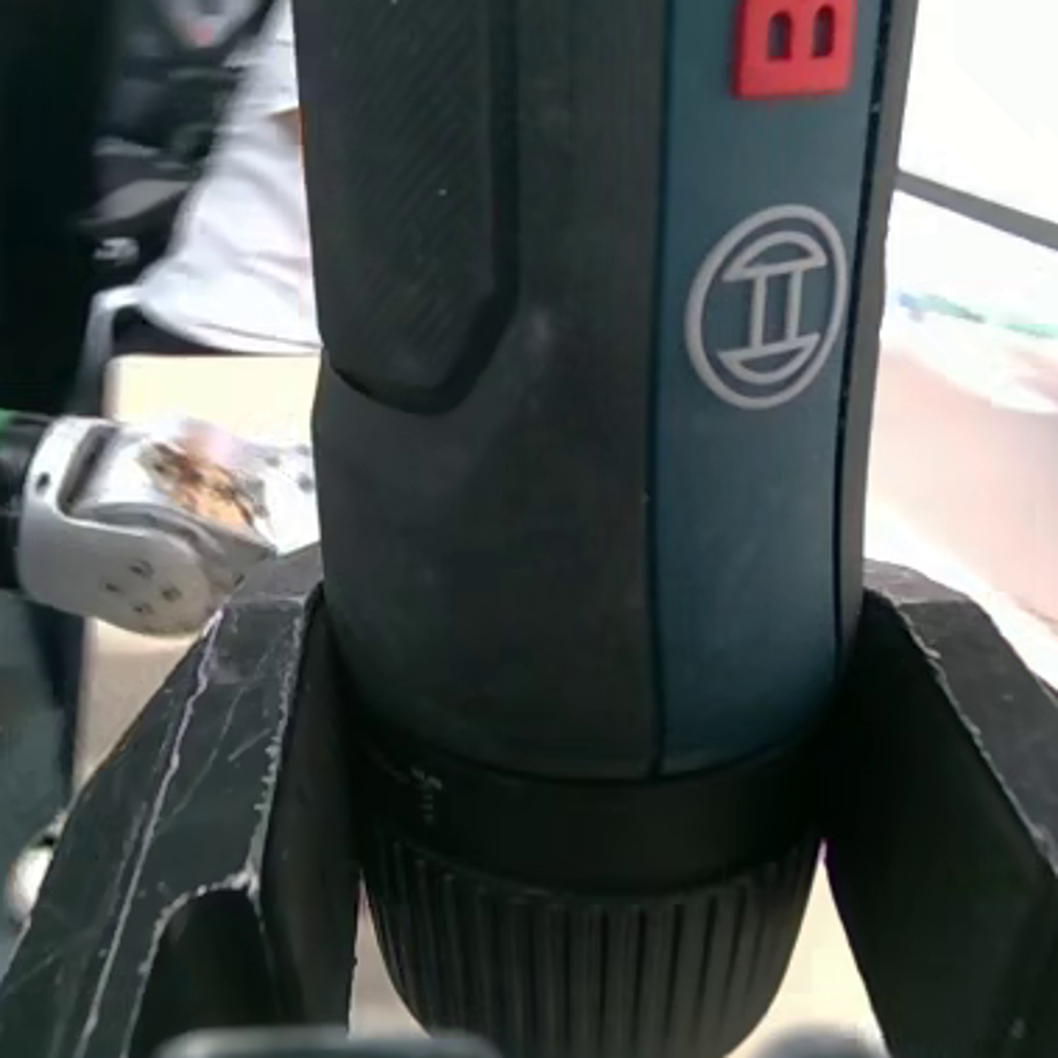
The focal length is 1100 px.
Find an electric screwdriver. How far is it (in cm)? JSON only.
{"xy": [601, 18], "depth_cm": 5.4}
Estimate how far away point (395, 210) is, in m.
0.060
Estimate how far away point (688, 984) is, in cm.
7.7
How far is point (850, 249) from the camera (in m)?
0.060
